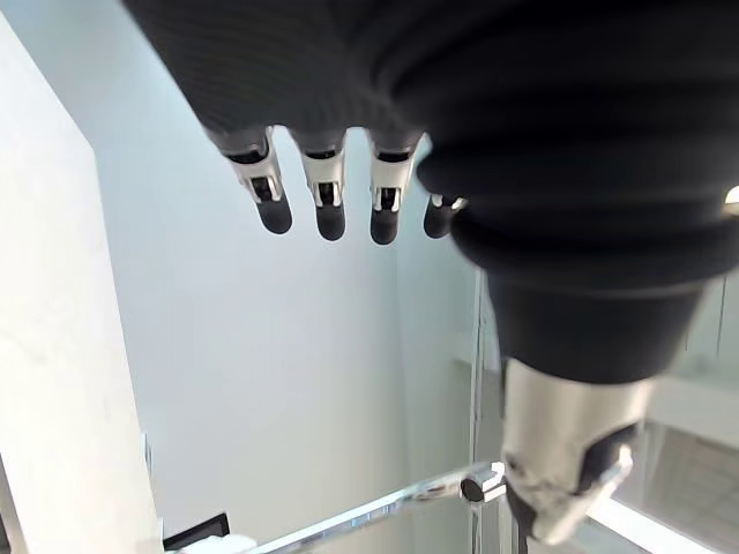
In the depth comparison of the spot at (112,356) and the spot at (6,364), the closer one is the spot at (6,364).
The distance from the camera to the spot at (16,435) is 32.0 cm.
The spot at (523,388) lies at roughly 6.5 cm from the camera.
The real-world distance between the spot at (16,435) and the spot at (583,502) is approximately 46.5 cm.
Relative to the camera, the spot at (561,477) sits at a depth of 6.5 cm.
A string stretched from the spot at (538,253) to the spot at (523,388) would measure 2.8 cm.
